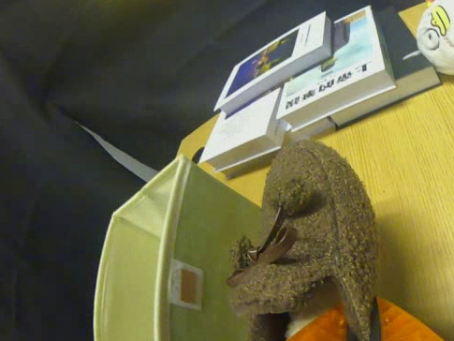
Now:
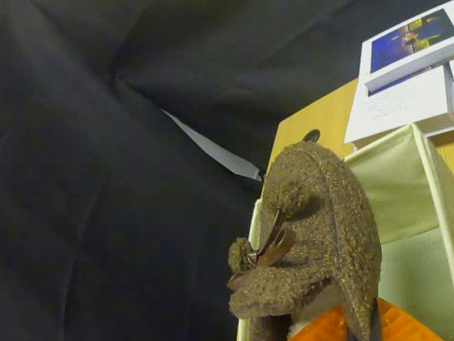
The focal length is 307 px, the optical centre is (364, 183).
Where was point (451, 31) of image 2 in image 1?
[289, 53]
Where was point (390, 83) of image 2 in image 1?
[241, 106]
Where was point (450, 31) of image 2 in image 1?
[289, 53]
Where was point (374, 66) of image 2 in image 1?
[230, 91]
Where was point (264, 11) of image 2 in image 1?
[161, 38]
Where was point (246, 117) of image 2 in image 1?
[154, 135]
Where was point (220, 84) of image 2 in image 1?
[130, 105]
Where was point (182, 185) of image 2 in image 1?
[101, 198]
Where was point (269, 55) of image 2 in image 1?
[167, 78]
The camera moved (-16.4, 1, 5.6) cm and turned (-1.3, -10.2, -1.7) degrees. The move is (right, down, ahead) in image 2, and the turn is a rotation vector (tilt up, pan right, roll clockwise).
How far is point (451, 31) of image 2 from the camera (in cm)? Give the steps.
In image 1: (289, 53)
Lens distortion: too large to triangulate
Depth by eye ≈ 39.9 cm
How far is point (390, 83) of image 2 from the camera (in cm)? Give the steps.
In image 1: (241, 106)
Lens distortion: too large to triangulate
Depth by eye ≈ 45.5 cm
